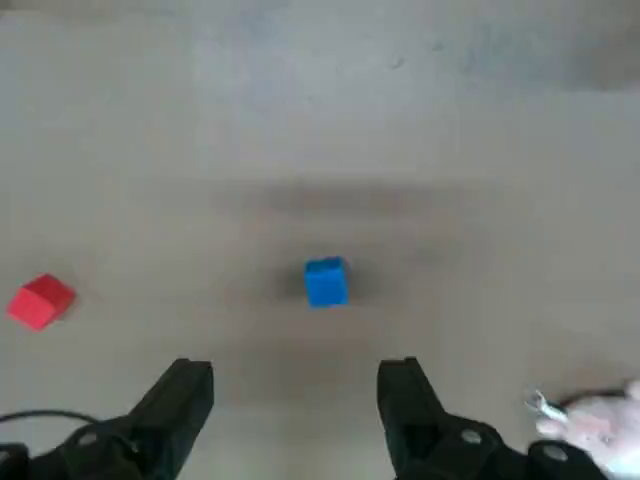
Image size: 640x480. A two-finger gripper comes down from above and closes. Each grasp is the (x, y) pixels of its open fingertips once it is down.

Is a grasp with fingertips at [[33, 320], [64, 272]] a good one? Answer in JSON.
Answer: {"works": true}

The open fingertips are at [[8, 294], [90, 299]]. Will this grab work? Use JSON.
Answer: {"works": true}

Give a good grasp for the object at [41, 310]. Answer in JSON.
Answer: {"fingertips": [[23, 280], [75, 315]]}

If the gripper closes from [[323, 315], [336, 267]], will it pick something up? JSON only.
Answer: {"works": false, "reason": "finger_hits_object"}

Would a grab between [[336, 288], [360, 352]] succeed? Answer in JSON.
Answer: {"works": false, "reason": "finger_hits_object"}

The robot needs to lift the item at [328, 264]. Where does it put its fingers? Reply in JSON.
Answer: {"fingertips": [[297, 282], [356, 274]]}

